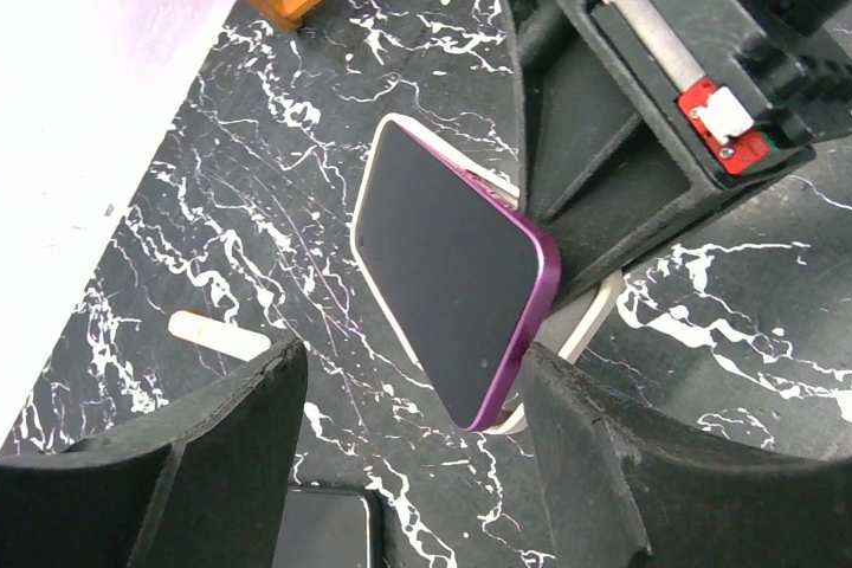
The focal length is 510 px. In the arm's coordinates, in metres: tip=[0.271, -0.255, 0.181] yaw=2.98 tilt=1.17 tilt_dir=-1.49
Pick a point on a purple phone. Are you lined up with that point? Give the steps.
Purple phone: pixel (459, 260)
Going straight down, the gripper lands at: (453, 357)
Gap right in the image ≈ 0.005 m
Gap up in the image ≈ 0.032 m
Image right, in the arm's axes = (cos(yaw), sin(yaw)) = (cos(2.98), sin(2.98)) = (-0.987, 0.161)
Image up, in the arm's axes = (-sin(yaw), cos(yaw)) = (-0.161, -0.987)
Move = gap right × image right + gap up × image up = 0.005 × (-0.987, 0.161) + 0.032 × (-0.161, -0.987) = (-0.010, -0.031) m
New position = tip + move = (0.271, -0.255) + (-0.010, -0.031) = (0.261, -0.286) m
Distance to move = √((-0.010)² + (-0.031)²) = 0.033 m
Lined up (within 0.02 m)? 0.033 ≥ 0.02, so no
